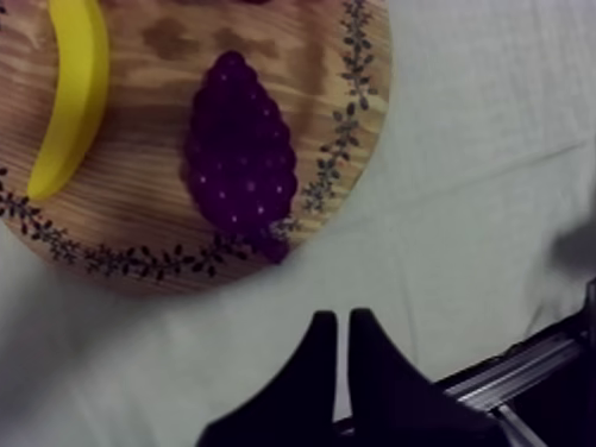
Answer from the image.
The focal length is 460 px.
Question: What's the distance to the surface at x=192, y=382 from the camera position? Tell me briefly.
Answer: Close to 34.5 cm.

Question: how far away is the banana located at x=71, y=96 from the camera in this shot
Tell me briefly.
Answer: Depth: 25.8 cm.

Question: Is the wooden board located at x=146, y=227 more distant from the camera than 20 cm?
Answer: yes

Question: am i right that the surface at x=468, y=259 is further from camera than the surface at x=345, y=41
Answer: yes

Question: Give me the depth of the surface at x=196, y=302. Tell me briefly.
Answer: Looks like 33.3 cm.

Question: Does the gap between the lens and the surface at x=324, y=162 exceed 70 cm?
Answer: no

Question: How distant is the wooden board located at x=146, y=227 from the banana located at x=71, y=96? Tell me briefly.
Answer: The distance is about 10.5 cm.

